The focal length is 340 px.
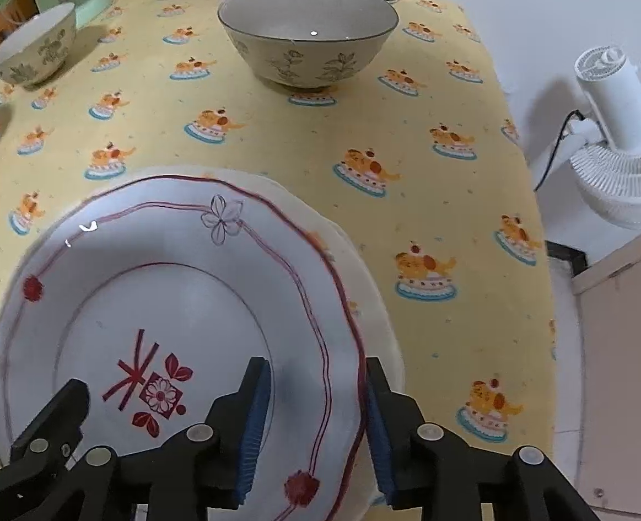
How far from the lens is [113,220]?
0.450 ft

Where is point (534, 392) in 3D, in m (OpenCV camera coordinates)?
(0.131, 0.078, 0.165)

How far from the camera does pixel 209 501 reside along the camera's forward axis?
0.204 ft

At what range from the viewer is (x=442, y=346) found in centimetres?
17.3

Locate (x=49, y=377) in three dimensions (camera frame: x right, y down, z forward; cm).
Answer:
(-13.2, 5.5, 11.9)

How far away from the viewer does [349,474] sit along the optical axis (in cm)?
9.9

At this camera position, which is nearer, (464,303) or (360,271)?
(360,271)

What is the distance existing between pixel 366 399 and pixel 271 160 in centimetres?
16.3

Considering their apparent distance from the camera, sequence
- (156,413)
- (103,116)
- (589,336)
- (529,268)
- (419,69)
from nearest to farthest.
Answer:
(156,413), (529,268), (103,116), (419,69), (589,336)

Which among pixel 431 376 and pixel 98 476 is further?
pixel 431 376

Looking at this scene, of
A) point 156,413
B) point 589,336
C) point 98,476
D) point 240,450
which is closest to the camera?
point 98,476

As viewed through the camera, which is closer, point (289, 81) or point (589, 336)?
point (289, 81)

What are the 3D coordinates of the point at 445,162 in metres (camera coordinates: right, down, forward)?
(0.090, -0.071, 0.227)

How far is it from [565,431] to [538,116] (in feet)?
3.216

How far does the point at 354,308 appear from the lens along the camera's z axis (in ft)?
0.421

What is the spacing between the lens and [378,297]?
0.447 feet

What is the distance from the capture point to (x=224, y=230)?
0.463 ft

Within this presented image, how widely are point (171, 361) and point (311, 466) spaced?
0.076 meters

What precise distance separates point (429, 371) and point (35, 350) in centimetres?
20.3

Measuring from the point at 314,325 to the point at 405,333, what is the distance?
7.0cm

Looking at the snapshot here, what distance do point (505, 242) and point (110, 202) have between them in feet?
0.767

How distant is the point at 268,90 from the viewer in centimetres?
24.5

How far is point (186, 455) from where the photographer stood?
66 mm
